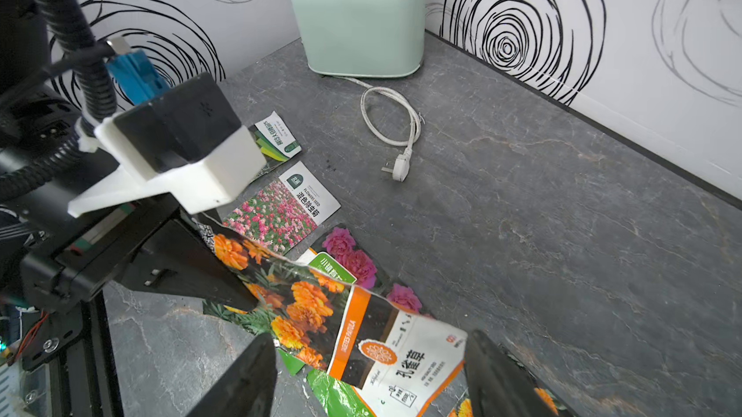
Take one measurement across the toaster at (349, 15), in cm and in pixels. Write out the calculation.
True size ≈ 22.0 cm
Edges: (295, 15), (424, 15)
Size in the image = 424 - 295 = 129 px
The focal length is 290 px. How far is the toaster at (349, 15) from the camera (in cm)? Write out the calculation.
Depth = focal length * true size / size in the image = 290 * 22.0 / 129 = 49.5 cm
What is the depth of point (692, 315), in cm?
31.3
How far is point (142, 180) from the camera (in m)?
0.122
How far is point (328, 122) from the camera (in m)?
0.533
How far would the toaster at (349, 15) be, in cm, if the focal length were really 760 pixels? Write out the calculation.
Depth = focal length * true size / size in the image = 760 * 22.0 / 129 = 129.6 cm
